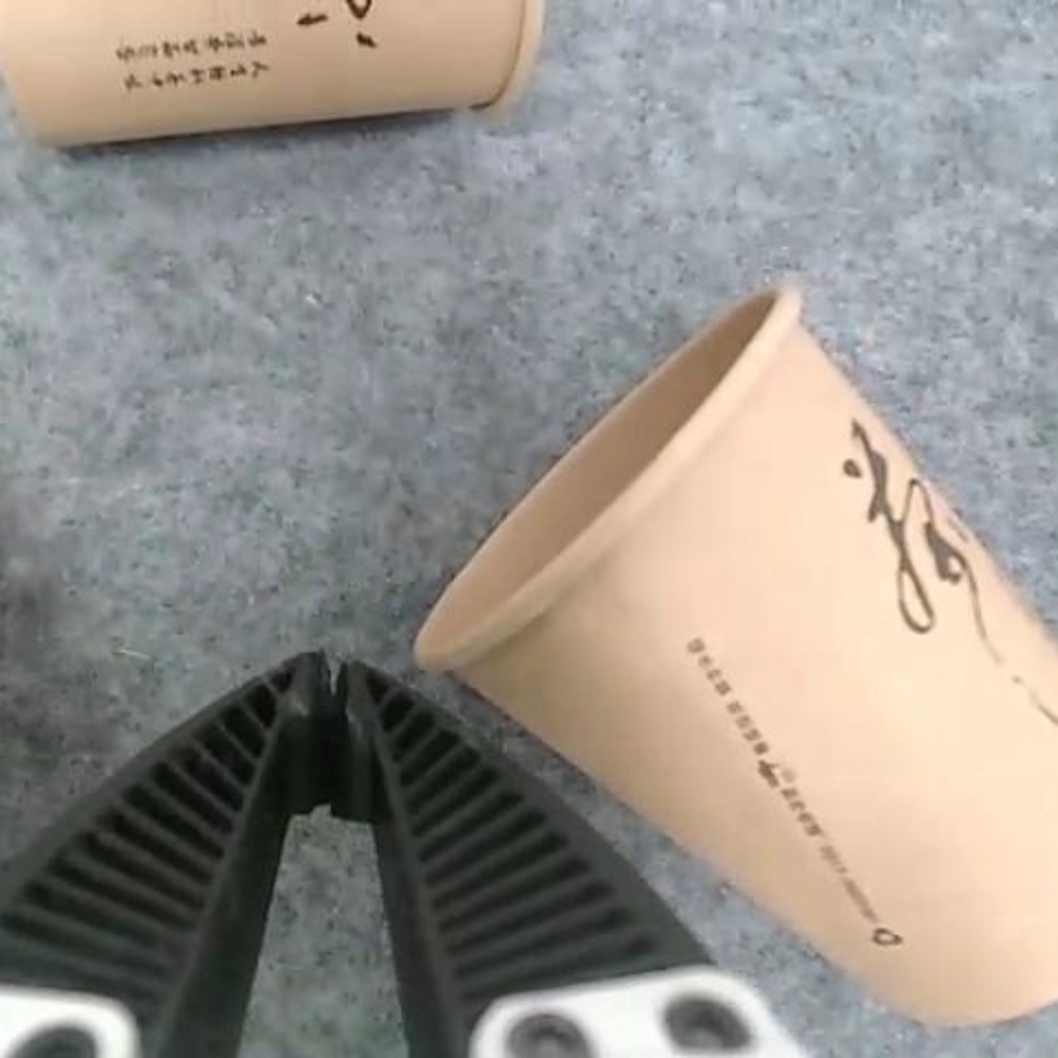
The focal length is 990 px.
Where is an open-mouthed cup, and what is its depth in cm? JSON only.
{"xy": [781, 640], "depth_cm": 11.5}
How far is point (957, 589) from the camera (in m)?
0.12
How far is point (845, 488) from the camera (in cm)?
11.8
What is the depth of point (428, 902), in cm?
8.9
